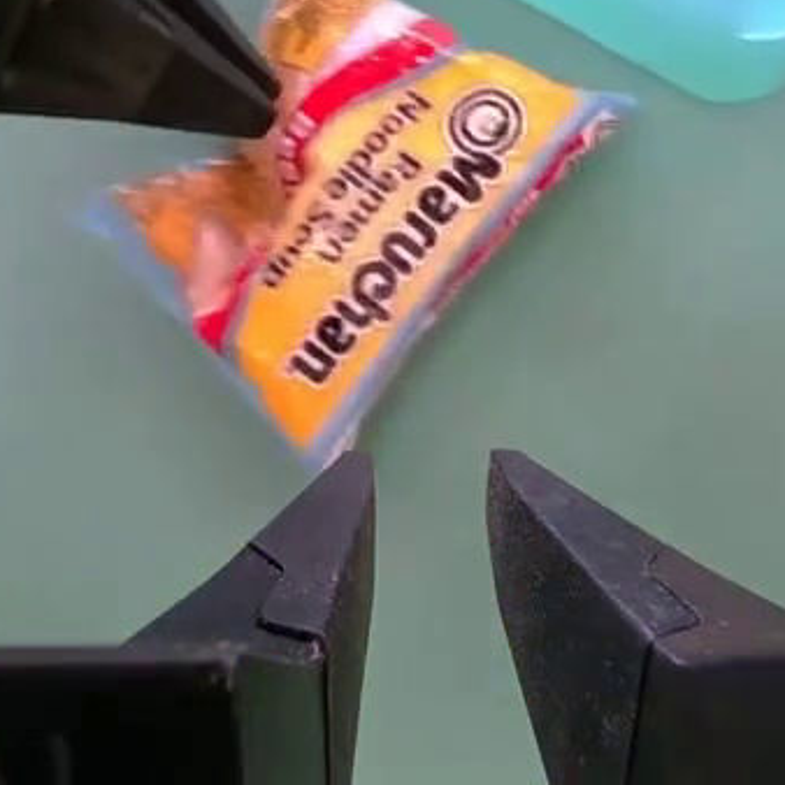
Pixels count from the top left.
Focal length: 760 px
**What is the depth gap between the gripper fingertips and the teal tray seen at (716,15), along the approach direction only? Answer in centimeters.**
11.2 cm

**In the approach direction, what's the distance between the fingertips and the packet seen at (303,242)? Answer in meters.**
0.117 m

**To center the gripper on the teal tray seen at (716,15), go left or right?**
Right

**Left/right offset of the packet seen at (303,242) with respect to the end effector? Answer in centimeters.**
3.1 cm to the left

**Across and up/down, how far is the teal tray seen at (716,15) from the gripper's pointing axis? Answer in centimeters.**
7.5 cm to the right, 7.1 cm up

